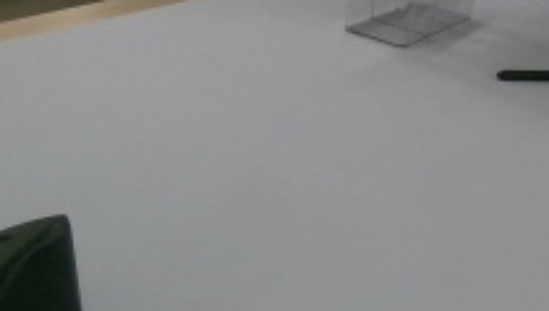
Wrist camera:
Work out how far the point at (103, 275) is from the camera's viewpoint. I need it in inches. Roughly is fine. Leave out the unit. 8
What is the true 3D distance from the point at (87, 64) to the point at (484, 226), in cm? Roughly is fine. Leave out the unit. 27
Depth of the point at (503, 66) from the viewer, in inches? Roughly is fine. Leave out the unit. 17
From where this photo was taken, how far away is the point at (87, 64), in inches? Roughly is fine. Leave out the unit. 15
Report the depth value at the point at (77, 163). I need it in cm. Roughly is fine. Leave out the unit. 28
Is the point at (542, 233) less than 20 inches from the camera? yes
